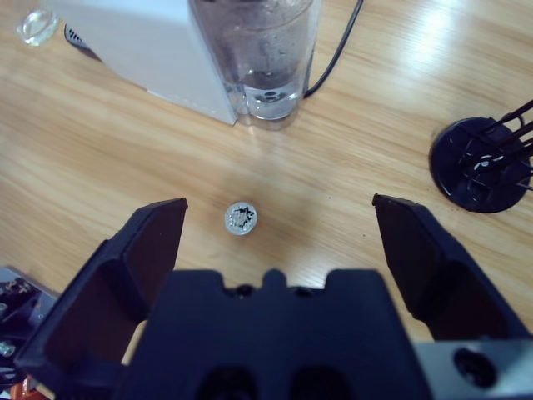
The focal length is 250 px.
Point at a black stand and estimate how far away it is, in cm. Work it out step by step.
Position in the image: (480, 167)
Edges: (481, 117), (481, 212)
Span in pixels = 212 − 117 = 95 px
True span ≈ 10.9 cm
Depth = focal length × true span / span in pixels = 250 × 10.9 / 95 = 28.7 cm
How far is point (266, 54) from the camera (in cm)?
18.3
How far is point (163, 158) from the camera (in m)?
0.302
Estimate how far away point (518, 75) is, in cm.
29.3
